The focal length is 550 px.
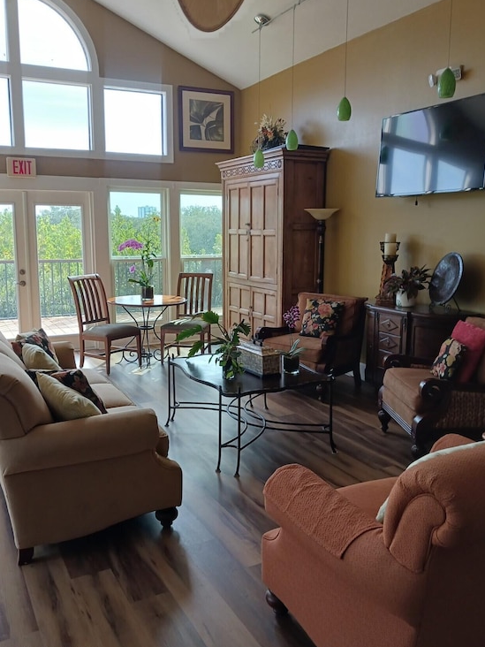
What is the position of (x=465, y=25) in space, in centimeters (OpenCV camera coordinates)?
(166, -223, 409)

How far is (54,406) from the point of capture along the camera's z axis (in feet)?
8.43

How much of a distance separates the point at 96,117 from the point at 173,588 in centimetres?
557

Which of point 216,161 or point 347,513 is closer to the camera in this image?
point 347,513

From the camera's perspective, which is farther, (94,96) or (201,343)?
(94,96)

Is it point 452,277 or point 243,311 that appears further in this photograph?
point 243,311

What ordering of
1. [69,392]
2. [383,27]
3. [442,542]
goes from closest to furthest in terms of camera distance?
1. [442,542]
2. [69,392]
3. [383,27]

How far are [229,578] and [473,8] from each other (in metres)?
4.16

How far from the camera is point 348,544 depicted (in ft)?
5.20

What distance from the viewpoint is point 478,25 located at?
3.98 m

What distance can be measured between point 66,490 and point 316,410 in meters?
2.49

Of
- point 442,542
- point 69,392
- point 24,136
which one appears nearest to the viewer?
point 442,542

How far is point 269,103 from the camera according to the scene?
6.49 metres

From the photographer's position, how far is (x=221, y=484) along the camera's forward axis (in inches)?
127

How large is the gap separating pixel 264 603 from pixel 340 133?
452 centimetres

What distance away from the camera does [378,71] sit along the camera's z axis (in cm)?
491

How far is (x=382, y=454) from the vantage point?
368cm

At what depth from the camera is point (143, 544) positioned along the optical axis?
262 centimetres

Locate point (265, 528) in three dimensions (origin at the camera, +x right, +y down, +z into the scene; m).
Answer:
(0.11, 1.02, 2.76)

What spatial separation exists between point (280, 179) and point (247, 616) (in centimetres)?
420

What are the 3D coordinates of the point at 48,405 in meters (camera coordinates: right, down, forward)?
(-0.92, 0.38, 2.60)

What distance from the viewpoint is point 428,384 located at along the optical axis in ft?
11.3

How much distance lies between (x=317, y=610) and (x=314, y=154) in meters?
4.59
